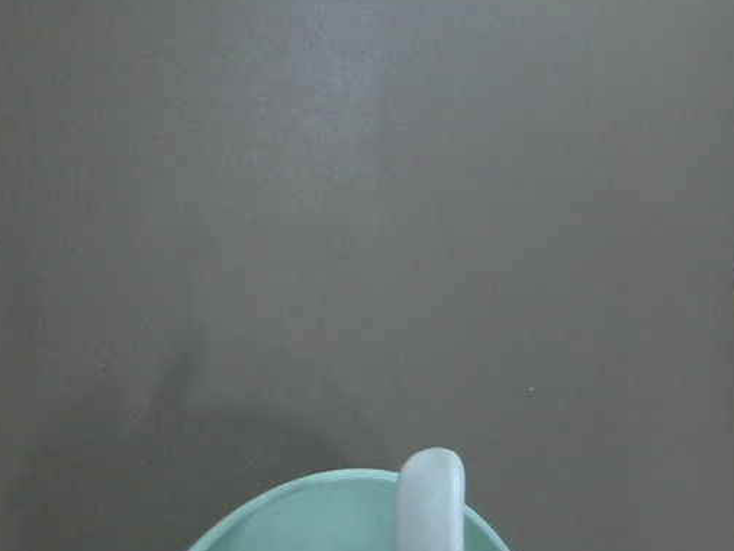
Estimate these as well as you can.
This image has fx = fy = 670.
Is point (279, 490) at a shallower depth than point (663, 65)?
Yes
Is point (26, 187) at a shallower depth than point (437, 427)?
Yes
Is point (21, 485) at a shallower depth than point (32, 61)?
Yes
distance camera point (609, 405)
325 mm
